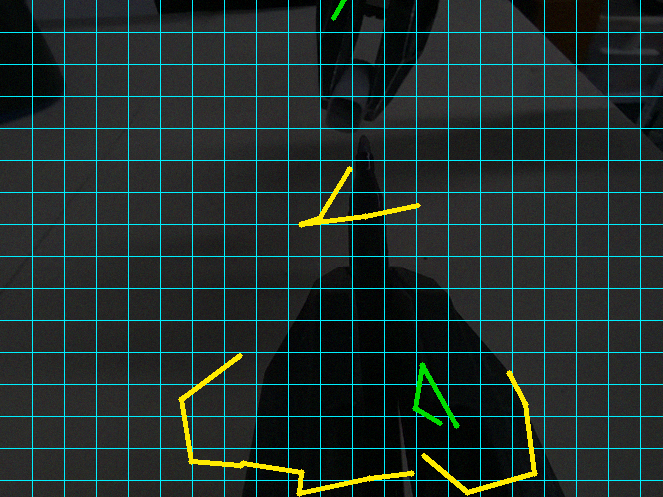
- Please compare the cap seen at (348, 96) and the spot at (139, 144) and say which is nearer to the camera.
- The cap seen at (348, 96).
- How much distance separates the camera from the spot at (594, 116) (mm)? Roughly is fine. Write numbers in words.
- Three hundred five millimetres.
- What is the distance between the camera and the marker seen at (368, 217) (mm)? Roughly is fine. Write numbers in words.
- Ninety-seven millimetres.
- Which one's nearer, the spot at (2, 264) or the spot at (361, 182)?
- The spot at (361, 182).
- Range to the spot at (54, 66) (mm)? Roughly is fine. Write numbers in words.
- Three hundred eighty-nine millimetres.
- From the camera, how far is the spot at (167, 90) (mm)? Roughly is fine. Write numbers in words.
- Three hundred eighty-eight millimetres.
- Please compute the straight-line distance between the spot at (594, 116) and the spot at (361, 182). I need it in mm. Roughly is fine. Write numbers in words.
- Two hundred ninety-two millimetres.
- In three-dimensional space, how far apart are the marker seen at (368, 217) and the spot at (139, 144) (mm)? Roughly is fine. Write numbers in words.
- Two hundred eighty millimetres.
